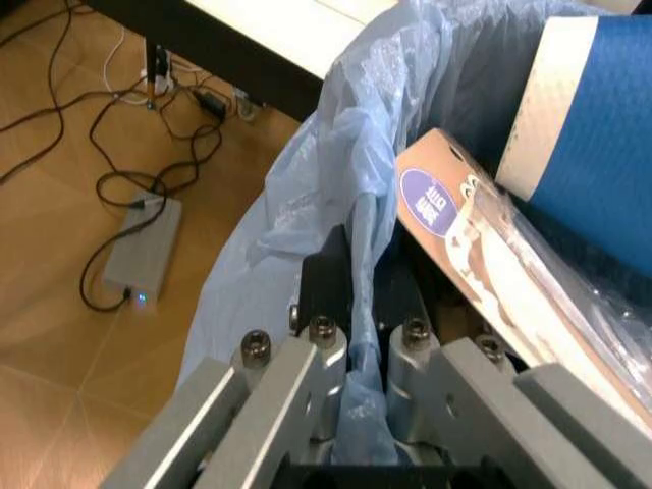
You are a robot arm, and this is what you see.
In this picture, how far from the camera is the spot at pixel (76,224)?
0.903 metres
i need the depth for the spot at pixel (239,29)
0.238 metres
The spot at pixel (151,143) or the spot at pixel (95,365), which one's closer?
The spot at pixel (95,365)
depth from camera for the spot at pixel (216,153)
1.215 metres
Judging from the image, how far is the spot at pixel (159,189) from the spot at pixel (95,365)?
0.442 metres
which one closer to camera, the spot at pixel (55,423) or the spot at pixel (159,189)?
The spot at pixel (55,423)
